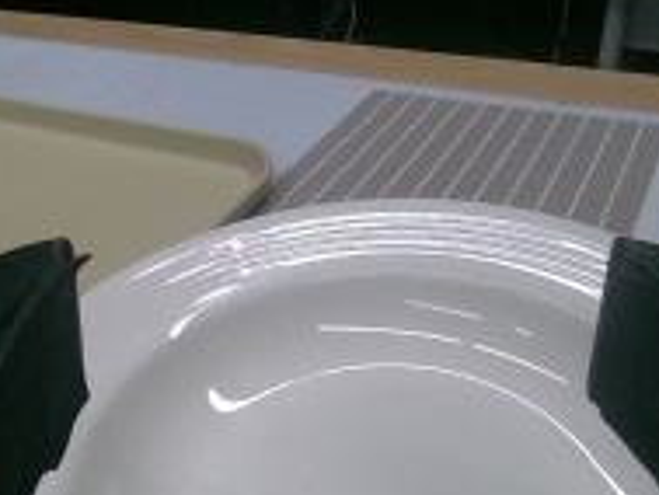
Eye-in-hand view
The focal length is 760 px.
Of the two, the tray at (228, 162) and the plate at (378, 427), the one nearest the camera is the plate.
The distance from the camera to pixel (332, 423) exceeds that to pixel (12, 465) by 14 cm.
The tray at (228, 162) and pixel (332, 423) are 17 cm apart.
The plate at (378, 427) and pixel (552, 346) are 5 cm apart.
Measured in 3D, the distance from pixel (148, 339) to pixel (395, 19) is 172 cm.
